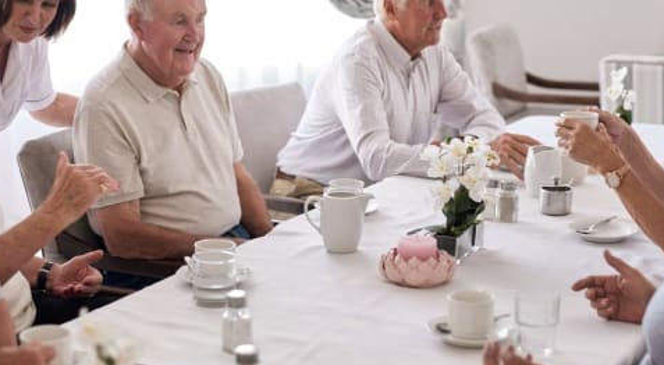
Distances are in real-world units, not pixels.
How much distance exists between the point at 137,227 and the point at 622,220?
3.87ft

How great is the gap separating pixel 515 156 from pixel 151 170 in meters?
1.02

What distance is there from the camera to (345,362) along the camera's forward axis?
187cm

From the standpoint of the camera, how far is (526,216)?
2889 millimetres

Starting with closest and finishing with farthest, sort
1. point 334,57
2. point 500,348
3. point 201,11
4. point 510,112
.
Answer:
point 500,348, point 201,11, point 334,57, point 510,112

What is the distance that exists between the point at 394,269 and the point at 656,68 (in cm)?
356

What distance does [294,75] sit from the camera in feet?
17.7

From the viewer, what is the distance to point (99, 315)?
6.82ft

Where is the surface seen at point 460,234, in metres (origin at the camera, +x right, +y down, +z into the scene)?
(0.27, 0.11, 2.49)

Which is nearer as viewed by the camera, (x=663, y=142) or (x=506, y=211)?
(x=506, y=211)

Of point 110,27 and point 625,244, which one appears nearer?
point 625,244

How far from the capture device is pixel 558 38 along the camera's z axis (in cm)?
625

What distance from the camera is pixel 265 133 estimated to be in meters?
3.87

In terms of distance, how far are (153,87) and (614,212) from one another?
1209mm

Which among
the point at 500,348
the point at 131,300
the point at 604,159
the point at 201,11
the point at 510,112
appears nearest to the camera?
the point at 500,348

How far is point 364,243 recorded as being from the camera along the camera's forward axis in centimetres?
262

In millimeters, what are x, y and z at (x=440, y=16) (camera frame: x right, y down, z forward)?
(350, -538, 3784)

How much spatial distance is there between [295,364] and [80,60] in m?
2.56

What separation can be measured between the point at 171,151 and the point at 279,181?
0.85m

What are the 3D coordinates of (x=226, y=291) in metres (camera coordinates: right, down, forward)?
(-0.20, 0.21, 2.19)

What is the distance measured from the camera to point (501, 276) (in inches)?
93.8

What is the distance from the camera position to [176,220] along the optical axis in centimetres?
301

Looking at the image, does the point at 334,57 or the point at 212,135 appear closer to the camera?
the point at 212,135
